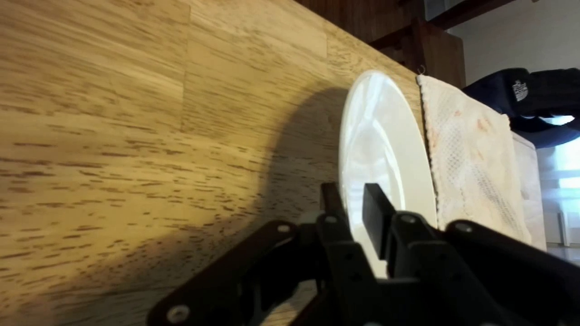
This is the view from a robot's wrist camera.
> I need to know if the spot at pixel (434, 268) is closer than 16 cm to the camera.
yes
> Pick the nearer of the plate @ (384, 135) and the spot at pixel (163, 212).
spot at pixel (163, 212)
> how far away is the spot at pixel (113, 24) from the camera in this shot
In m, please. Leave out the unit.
0.138
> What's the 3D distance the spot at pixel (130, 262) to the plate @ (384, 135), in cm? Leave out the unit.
18.6
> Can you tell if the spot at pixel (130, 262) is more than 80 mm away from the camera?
yes
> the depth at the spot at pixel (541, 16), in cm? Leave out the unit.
180.5
